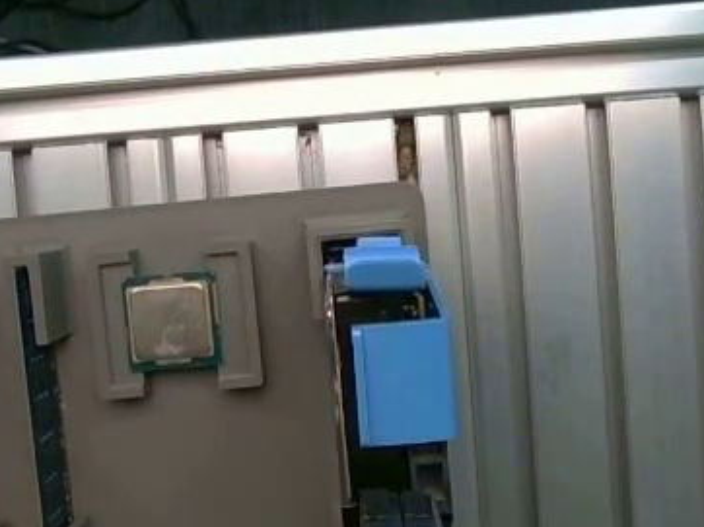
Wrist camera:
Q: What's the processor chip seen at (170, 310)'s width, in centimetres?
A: From the image, the width of the processor chip seen at (170, 310) is estimated at 3.4 cm.
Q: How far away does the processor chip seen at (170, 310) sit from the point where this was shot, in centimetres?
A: The processor chip seen at (170, 310) lies at roughly 30.0 cm from the camera.
